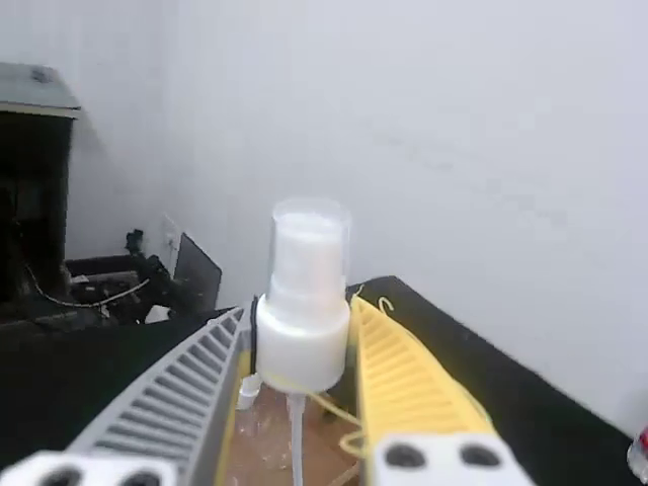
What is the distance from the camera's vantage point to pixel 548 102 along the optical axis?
1.971 ft

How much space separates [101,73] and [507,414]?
1.345m

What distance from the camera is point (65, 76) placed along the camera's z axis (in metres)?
1.321

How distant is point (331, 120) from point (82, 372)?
0.615 meters

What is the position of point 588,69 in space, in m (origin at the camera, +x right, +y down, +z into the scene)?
(0.337, -0.203, 0.560)

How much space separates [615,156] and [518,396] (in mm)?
332

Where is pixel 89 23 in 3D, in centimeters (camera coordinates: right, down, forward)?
(-61.4, -59.1, 128.2)

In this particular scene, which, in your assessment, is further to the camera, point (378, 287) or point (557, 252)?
point (378, 287)

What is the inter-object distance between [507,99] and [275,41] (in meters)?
0.542

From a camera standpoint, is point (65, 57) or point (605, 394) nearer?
point (605, 394)

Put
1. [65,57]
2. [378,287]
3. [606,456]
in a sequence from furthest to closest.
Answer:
[65,57] > [378,287] > [606,456]

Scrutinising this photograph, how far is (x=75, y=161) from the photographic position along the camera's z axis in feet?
4.693

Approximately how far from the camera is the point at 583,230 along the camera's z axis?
23.50 inches

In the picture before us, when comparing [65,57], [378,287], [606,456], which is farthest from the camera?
[65,57]

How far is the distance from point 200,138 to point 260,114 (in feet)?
0.971

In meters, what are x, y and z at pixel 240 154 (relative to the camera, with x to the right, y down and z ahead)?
(-0.179, -0.210, 1.168)

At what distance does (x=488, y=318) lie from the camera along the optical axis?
72.1 cm

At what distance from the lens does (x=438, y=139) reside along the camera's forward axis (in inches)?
28.78

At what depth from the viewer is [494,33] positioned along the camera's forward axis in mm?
637

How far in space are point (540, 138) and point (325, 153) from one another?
0.422 metres

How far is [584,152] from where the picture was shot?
1.902 feet

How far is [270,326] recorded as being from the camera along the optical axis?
120 millimetres

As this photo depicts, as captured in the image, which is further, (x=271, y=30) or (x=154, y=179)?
(x=154, y=179)
